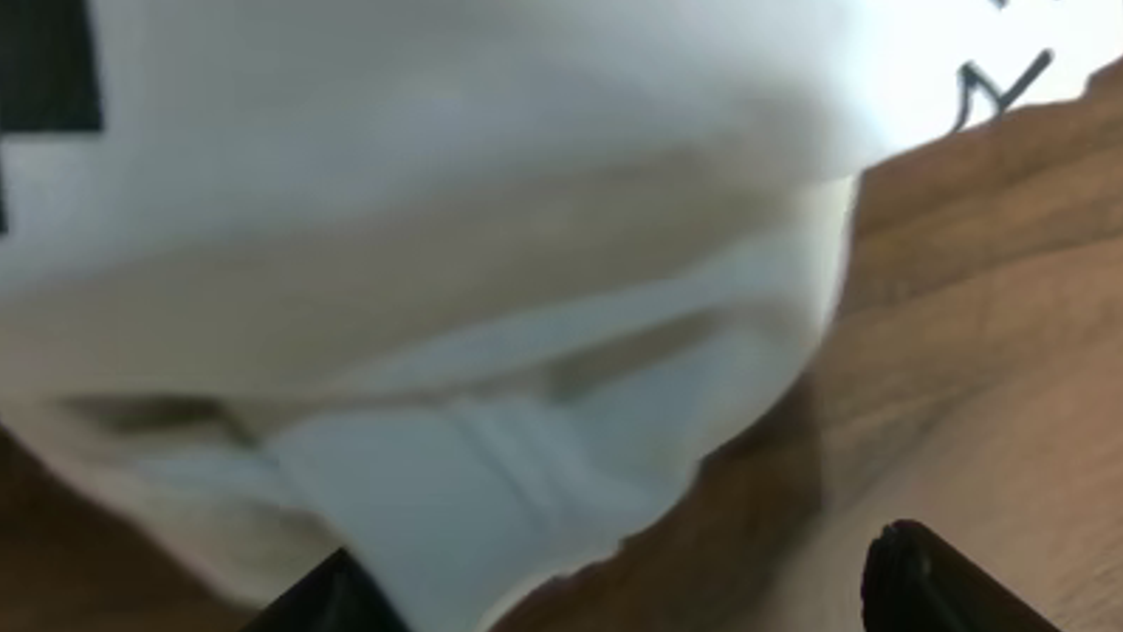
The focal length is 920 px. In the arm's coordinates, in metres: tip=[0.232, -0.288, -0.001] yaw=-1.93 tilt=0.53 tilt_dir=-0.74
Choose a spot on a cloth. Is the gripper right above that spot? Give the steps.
Cloth: at (337, 74)
Where the gripper would land: (621, 545)
Gap right in the image ≈ -0.028 m
Gap up in the image ≈ 0.043 m
Image right, in the arm's axes = (cos(yaw), sin(yaw)) = (cos(-1.93), sin(-1.93)) = (-0.352, -0.936)
Image up, in the arm's axes = (-sin(yaw), cos(yaw)) = (0.936, -0.352)
Move = gap right × image right + gap up × image up = -0.028 × (-0.352, -0.936) + 0.043 × (0.936, -0.352) = (0.050, 0.011) m
Target = tip + move = (0.232, -0.288) + (0.050, 0.011) = (0.282, -0.277) m
Distance to move = √(0.050² + 0.011²) = 0.051 m
Lined up (within 0.02 m)? 0.051 ≥ 0.02, so no
